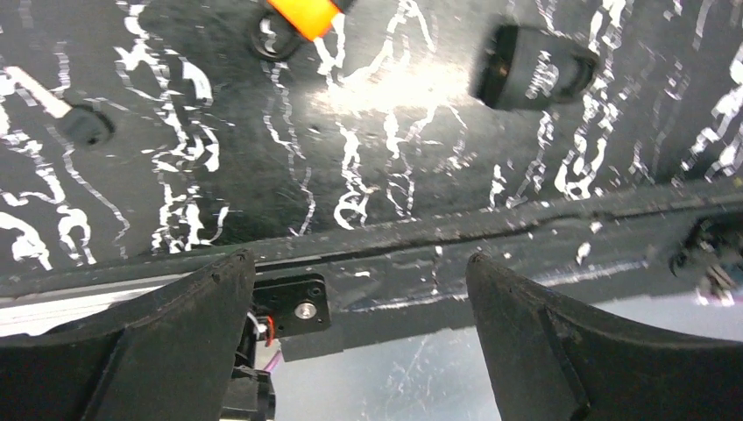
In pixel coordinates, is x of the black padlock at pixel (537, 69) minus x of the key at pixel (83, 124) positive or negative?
Positive
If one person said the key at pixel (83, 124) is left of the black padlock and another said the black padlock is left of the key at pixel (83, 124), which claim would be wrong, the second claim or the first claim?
The second claim
